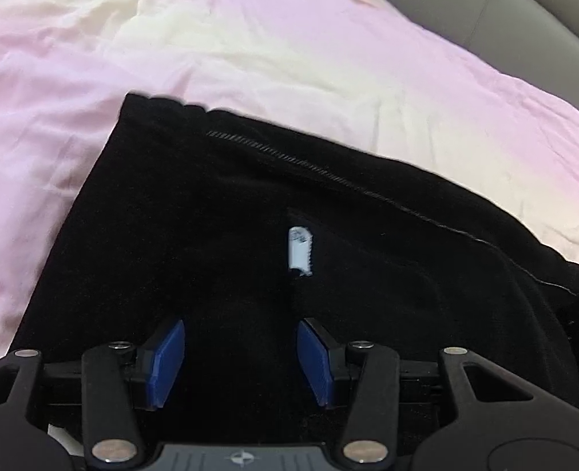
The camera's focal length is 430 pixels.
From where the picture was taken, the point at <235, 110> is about 13.5 inches away.
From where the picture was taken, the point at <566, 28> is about 37.3 inches away.
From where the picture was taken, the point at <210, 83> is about 13.9 inches away.
